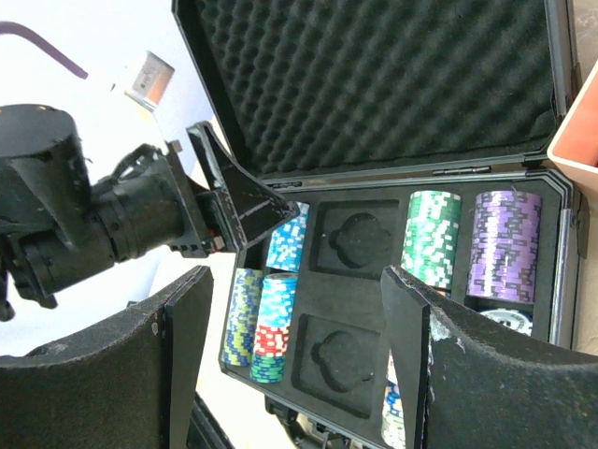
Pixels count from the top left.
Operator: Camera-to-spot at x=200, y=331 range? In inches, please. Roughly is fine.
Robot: 5
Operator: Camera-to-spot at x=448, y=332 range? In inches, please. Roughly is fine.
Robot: 3
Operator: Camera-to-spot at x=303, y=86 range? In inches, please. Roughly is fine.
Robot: 15
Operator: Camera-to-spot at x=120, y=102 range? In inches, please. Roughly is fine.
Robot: 11
